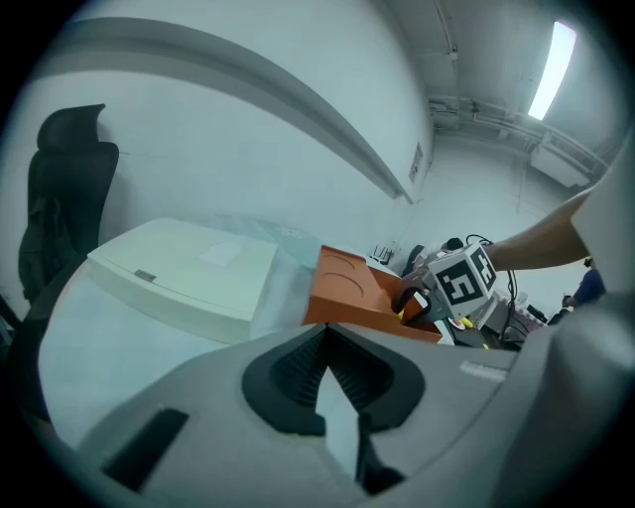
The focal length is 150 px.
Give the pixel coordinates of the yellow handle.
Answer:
(401, 314)

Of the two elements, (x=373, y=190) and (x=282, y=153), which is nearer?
(x=282, y=153)

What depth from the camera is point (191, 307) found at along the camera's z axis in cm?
13.1

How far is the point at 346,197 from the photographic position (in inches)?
50.82

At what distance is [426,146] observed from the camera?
5.866 feet

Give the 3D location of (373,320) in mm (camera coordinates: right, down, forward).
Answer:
(78, 99, 199)

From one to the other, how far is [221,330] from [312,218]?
1.026 m

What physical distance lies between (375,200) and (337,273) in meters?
1.646

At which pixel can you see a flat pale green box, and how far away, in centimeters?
(189,274), 16.6 centimeters

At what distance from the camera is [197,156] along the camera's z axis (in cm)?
47.5

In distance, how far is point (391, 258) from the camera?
2.689 meters

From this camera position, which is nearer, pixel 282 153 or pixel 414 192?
pixel 282 153

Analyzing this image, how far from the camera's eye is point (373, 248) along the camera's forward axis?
2.201 metres

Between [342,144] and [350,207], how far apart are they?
576 millimetres

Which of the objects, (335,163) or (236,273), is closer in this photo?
(236,273)

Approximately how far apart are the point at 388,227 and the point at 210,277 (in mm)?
2439

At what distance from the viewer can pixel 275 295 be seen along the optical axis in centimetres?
28.1

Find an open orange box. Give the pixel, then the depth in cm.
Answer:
[347, 289], 23.8 cm

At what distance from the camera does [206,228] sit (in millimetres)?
307

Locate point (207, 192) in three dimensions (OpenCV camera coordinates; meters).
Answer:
(-0.520, -0.278, 0.576)
